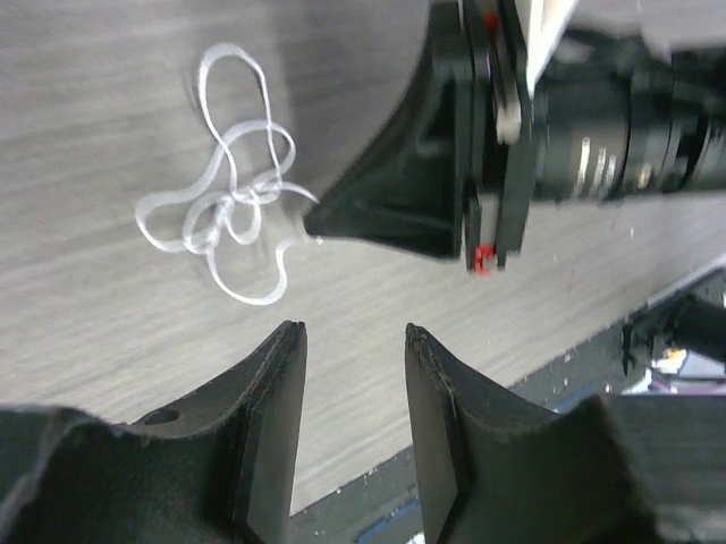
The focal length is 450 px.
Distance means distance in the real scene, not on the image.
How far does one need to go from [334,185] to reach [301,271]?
67 millimetres

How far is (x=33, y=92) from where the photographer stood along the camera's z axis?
0.586 ft

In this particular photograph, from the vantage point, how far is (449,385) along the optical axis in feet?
0.289

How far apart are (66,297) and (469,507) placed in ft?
0.692

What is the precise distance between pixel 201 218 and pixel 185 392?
0.100 meters

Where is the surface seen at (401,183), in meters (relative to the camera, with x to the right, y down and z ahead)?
(0.016, -0.039, 0.192)

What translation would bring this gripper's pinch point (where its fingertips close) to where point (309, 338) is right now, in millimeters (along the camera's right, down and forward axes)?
(-31, 22, 131)

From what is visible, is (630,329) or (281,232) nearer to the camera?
(281,232)

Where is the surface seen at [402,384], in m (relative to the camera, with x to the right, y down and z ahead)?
(0.028, 0.082, 0.333)

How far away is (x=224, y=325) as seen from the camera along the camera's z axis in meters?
0.250

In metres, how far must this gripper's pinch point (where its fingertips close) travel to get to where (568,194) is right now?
0.097

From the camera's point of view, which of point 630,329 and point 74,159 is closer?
point 74,159

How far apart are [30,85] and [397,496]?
362 mm

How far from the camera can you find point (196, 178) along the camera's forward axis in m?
0.220

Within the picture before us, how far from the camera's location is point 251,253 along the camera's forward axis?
24.5 centimetres

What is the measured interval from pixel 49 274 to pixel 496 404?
0.208 m

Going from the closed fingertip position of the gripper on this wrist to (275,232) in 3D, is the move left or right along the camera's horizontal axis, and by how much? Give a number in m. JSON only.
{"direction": "left", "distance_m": 0.046}

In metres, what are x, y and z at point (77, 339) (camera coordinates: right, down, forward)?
(-0.139, 0.032, 0.214)

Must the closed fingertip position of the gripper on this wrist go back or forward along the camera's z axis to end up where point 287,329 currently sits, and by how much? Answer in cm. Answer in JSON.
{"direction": "back", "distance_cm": 1.9}

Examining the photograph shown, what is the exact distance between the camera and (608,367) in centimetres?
48.1

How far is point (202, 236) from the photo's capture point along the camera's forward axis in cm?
22.9

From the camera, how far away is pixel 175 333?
0.237m

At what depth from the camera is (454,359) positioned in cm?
10.4

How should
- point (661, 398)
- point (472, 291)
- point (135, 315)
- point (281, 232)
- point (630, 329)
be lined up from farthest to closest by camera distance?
1. point (630, 329)
2. point (472, 291)
3. point (281, 232)
4. point (135, 315)
5. point (661, 398)

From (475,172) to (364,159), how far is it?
56mm

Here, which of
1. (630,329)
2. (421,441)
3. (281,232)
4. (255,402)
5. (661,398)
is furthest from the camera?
(630,329)

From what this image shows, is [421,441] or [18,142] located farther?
[18,142]
